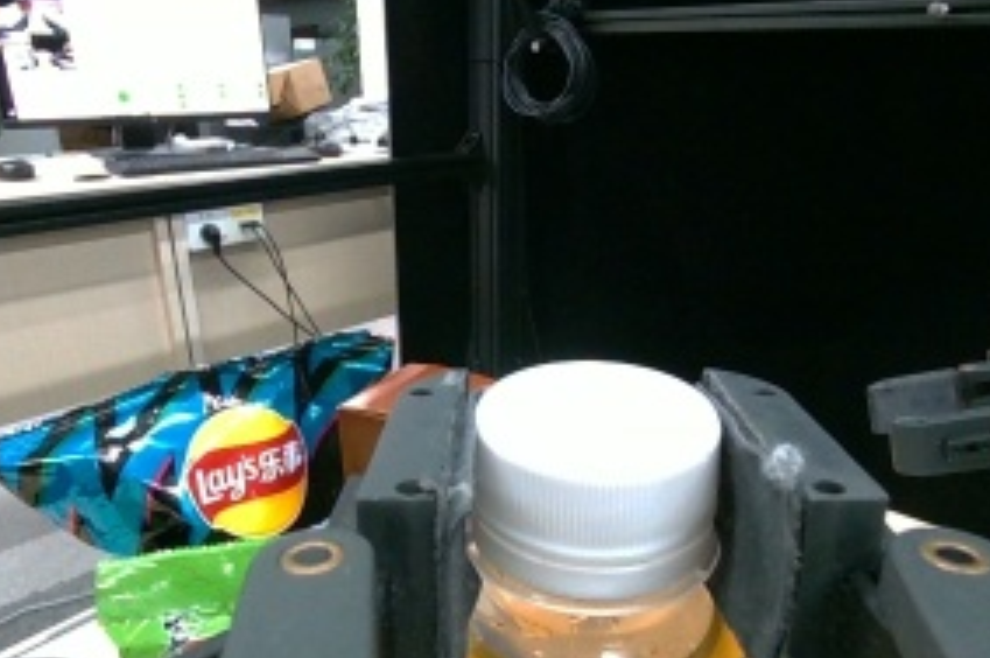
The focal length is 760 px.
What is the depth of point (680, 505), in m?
0.077
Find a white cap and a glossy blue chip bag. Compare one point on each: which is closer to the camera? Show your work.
White cap: at (599, 432), depth ≈ 8.2 cm
Glossy blue chip bag: at (187, 463), depth ≈ 30.6 cm
Compare the depths: 8.2 < 30.6
Closer to the camera: white cap
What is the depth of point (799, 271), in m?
1.221
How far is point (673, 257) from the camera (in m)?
1.358
